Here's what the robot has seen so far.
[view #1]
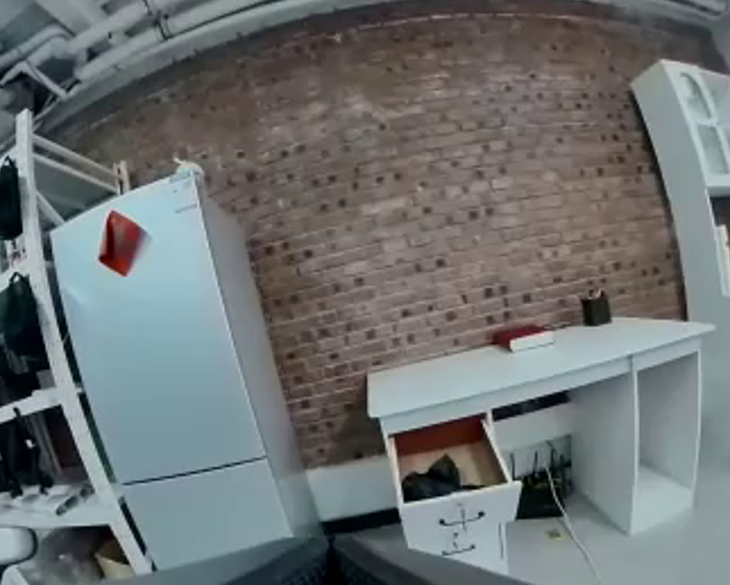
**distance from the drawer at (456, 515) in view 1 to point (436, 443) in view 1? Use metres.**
0.31

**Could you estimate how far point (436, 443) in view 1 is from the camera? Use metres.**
1.01

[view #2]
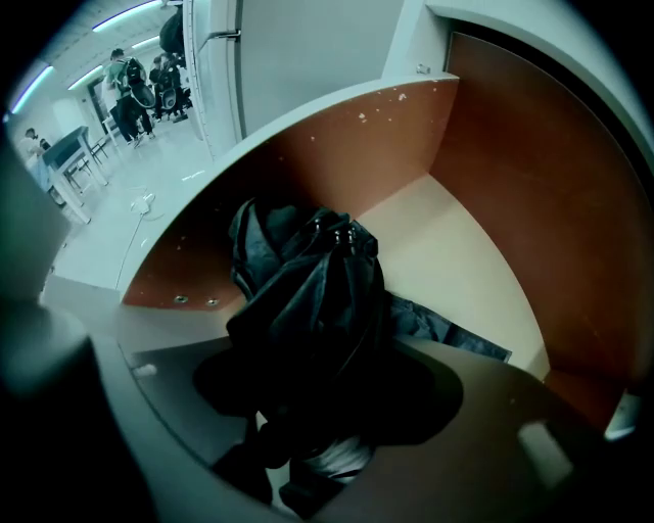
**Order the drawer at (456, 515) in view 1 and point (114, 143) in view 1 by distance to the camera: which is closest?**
drawer at (456, 515) in view 1

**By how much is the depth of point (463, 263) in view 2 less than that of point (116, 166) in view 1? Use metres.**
1.31

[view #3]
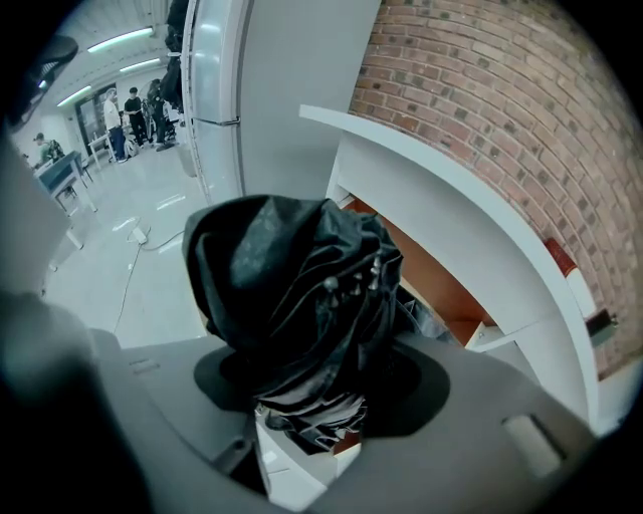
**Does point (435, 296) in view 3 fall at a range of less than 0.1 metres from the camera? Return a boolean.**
False

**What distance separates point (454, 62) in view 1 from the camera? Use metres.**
1.59

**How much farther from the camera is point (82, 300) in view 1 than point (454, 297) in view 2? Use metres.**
0.73

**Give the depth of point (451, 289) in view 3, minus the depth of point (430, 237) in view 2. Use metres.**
0.06

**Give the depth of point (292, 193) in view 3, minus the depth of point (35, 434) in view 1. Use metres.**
-0.64

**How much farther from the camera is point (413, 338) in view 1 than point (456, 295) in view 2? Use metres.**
1.38

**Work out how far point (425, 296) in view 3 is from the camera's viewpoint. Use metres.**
0.25

